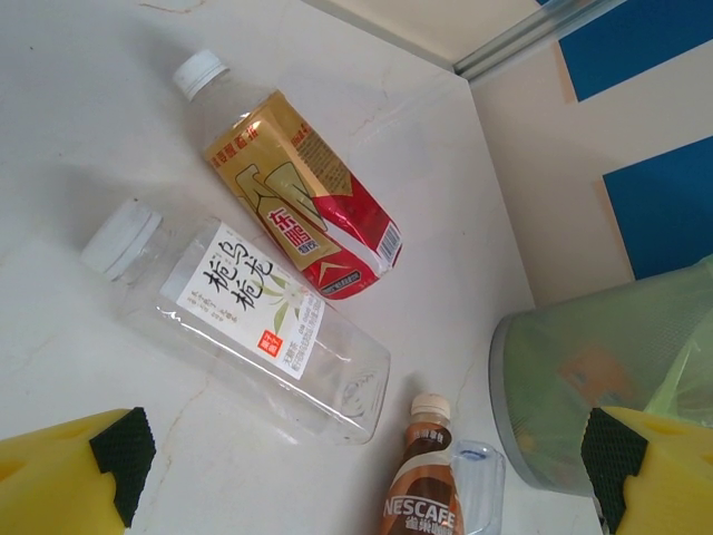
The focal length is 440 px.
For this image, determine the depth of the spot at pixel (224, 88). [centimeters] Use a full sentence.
The camera depth at the spot at pixel (224, 88) is 26.7 cm.
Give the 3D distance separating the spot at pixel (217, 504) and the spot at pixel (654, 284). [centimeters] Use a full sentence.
Measured in 3D, the distance from the spot at pixel (217, 504) to the spot at pixel (654, 284) is 42.9 cm.
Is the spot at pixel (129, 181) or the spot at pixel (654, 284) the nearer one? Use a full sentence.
The spot at pixel (129, 181) and the spot at pixel (654, 284) differ in depth, and the closer of them is the spot at pixel (129, 181).
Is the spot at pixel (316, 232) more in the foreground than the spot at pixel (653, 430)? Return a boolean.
false
